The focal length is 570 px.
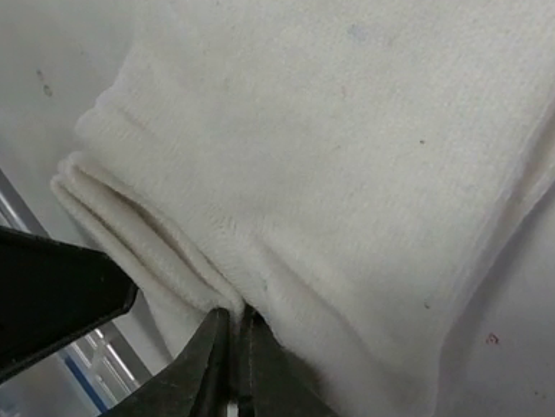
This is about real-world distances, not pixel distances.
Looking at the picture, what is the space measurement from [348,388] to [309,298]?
0.023m

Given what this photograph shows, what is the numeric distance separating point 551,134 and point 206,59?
0.068 meters

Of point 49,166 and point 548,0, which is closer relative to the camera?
point 548,0

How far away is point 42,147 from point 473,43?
0.164 metres

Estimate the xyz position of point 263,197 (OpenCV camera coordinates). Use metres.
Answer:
(-0.003, -0.002, 0.120)

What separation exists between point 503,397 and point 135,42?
0.106m

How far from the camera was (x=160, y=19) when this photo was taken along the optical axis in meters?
0.120

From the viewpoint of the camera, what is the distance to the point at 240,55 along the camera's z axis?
0.109 metres

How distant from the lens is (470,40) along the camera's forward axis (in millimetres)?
79

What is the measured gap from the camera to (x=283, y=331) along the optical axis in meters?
0.125

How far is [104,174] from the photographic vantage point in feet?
0.492

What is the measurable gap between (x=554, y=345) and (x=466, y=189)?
29 millimetres

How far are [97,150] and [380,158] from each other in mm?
82

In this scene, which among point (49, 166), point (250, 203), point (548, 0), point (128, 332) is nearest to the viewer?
point (548, 0)

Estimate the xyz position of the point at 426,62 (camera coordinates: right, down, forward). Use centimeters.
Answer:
(2.2, -2.1, 8.5)

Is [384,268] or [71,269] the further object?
[71,269]

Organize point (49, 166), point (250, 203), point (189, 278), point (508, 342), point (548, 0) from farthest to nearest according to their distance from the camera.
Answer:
point (49, 166) → point (189, 278) → point (250, 203) → point (508, 342) → point (548, 0)

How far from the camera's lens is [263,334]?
0.120m

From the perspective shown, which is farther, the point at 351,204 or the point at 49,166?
the point at 49,166

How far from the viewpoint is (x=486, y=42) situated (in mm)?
78

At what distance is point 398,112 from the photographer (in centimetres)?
9.0

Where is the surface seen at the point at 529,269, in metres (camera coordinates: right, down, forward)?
(0.038, 0.009, 0.087)

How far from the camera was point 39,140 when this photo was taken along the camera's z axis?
20.0 centimetres
